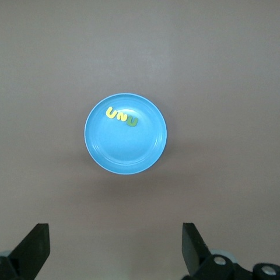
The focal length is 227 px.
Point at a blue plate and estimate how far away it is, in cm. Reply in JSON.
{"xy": [117, 151], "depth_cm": 56.8}
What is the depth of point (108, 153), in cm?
56.7
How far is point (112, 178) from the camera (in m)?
0.59
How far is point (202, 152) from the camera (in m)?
0.57
